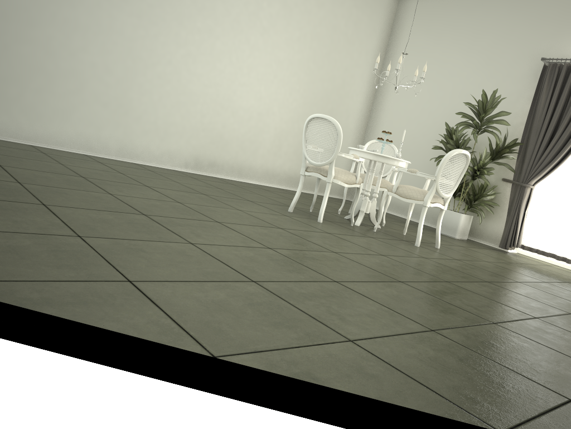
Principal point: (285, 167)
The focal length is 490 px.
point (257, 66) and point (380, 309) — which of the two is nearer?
point (380, 309)

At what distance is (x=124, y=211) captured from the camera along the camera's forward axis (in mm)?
3146

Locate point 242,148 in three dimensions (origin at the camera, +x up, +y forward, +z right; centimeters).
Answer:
(28, 728, -63)

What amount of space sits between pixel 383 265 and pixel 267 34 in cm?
462

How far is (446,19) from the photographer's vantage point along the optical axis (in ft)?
26.6

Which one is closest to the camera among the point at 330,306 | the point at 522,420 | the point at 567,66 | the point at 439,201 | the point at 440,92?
the point at 522,420

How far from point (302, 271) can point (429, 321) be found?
715 millimetres

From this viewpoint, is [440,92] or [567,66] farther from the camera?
[440,92]

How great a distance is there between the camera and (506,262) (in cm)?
551

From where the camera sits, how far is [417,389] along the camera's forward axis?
61.7 inches

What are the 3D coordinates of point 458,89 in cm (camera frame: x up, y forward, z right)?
(123, 773, 272)

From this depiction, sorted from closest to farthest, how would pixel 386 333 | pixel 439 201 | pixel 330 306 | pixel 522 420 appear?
pixel 522 420 → pixel 386 333 → pixel 330 306 → pixel 439 201

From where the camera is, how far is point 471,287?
3507 mm

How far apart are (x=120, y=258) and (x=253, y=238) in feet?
4.13

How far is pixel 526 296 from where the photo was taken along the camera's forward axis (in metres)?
3.69

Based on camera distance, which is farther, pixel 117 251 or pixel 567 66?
pixel 567 66

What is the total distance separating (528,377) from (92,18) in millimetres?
5436

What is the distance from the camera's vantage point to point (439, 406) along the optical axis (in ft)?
4.86

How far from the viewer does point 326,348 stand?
5.61 ft

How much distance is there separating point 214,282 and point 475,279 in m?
2.55

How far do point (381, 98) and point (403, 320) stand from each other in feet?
22.7

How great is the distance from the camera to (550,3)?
689cm

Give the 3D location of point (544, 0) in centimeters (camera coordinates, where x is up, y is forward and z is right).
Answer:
(236, 696, 366)
